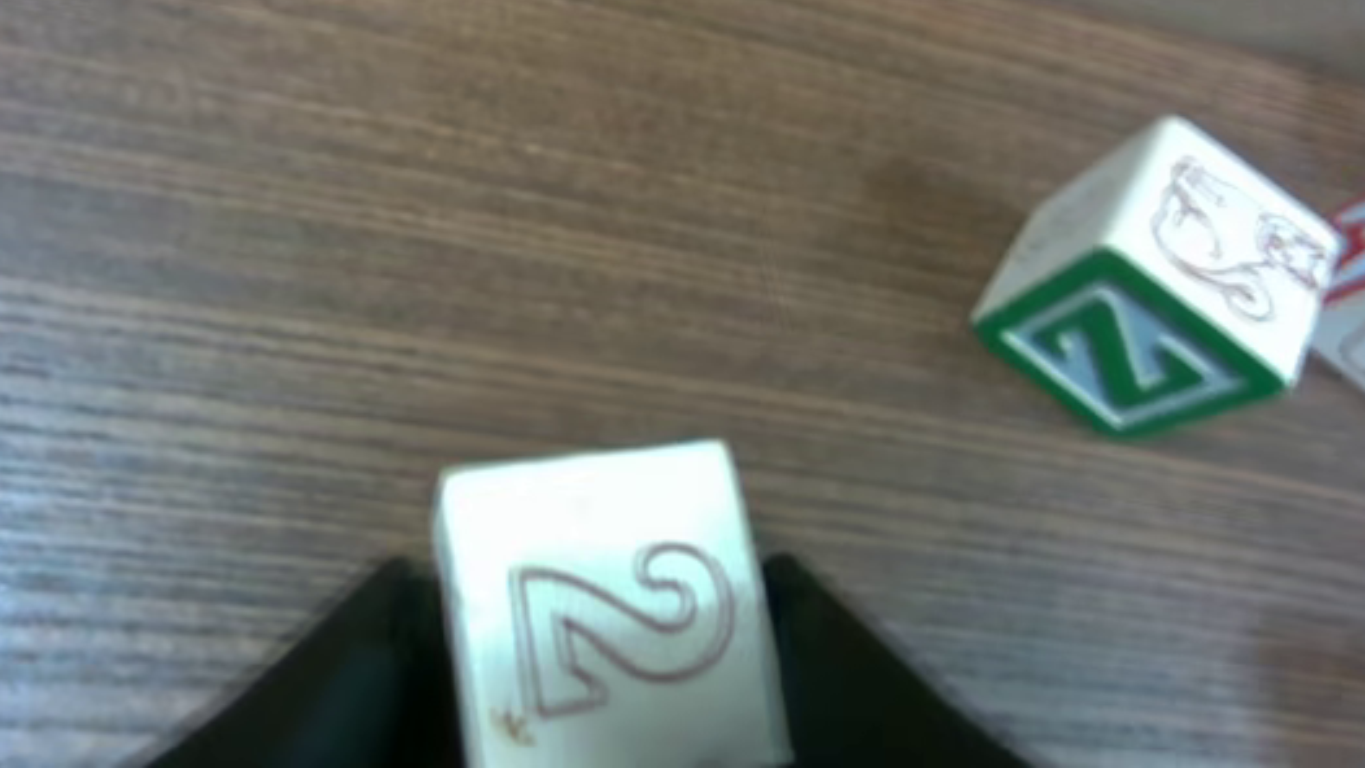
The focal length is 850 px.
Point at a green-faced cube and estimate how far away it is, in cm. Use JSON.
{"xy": [1150, 302], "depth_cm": 11.2}
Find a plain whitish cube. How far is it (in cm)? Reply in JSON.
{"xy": [598, 556], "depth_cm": 8.0}
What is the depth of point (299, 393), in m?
0.109
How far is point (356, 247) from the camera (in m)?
0.119
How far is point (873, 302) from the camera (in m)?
0.136
